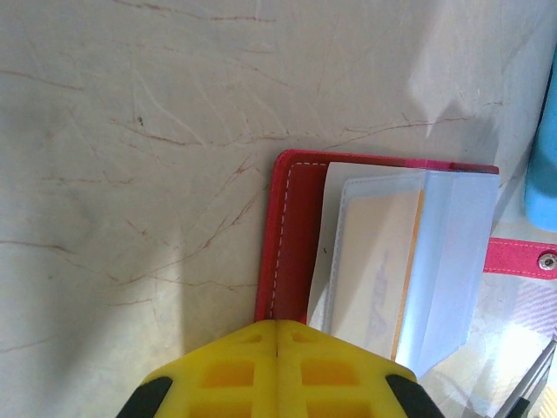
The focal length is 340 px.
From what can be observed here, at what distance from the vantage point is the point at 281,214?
0.282 feet

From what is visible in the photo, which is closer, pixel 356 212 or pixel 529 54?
pixel 356 212

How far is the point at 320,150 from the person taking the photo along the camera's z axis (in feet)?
0.316

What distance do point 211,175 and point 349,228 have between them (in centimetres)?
4.1

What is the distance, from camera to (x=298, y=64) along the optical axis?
8.5 centimetres

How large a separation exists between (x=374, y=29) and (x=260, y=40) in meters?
0.044

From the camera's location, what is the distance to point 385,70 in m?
0.108

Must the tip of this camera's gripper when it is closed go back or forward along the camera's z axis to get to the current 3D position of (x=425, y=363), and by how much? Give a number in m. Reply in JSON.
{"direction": "forward", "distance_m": 0.061}

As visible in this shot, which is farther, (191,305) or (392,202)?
(392,202)

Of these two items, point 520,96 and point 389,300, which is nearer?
point 389,300

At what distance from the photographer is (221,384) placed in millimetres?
72

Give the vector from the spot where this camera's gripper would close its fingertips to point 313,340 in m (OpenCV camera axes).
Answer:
(0.008, -0.006, -0.016)

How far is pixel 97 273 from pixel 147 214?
0.046 feet

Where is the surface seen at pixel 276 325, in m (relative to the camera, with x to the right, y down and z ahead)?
(0.001, 0.029, 0.085)

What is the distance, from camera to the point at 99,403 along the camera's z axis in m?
0.068

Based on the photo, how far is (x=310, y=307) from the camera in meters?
0.096

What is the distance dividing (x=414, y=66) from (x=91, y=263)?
0.118 meters

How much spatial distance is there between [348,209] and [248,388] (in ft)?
0.169

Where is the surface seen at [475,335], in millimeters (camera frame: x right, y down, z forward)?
(145, 90, 243)

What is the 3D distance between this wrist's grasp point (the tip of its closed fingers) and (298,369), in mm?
28

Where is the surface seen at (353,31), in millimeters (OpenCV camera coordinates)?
(23, -50, 96)

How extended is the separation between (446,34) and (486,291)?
0.610 ft

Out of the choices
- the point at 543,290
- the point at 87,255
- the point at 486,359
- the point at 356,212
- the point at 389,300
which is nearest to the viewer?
the point at 87,255

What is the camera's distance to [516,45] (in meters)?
0.181

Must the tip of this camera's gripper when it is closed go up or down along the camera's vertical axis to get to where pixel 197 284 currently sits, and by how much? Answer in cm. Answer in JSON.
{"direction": "up", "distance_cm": 1.8}

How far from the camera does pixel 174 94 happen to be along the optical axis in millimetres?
66

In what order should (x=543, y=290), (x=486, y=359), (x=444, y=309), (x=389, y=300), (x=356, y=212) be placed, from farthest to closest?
1. (x=543, y=290)
2. (x=486, y=359)
3. (x=444, y=309)
4. (x=389, y=300)
5. (x=356, y=212)
